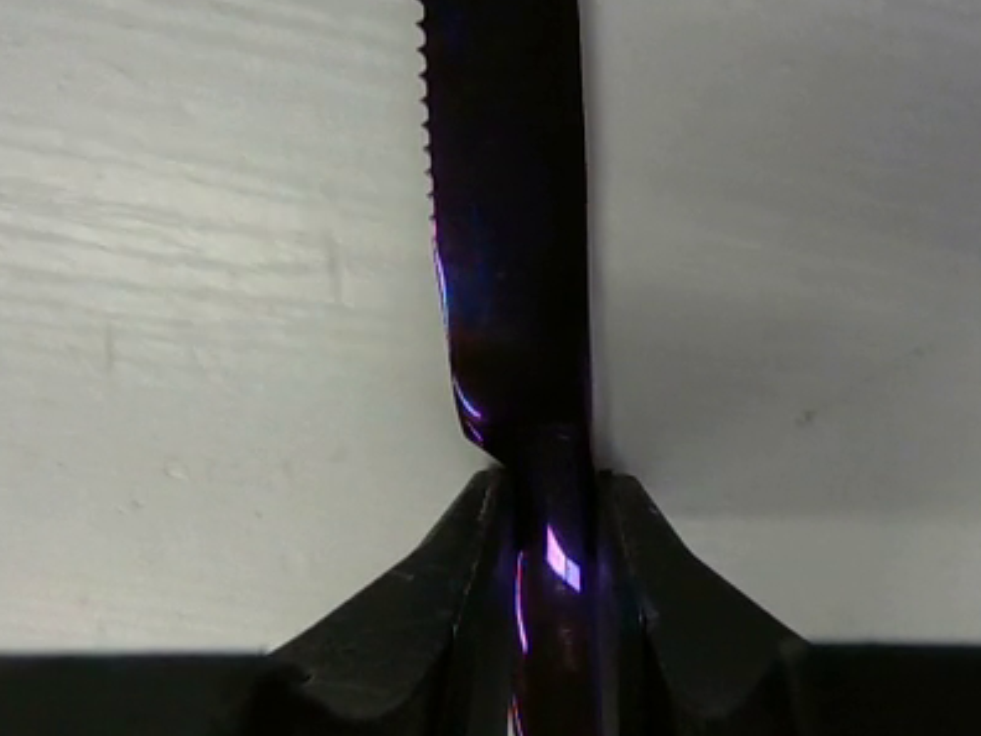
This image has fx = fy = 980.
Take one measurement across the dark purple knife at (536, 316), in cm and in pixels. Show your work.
Real size ≈ 1.8 cm
Opposite edges: (447, 321), (588, 314)
Size in pixels = √((588 - 447)² + (321 - 314)²) = 141 px
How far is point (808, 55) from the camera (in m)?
0.116
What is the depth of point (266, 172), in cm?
12.4
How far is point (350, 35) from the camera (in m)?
0.116
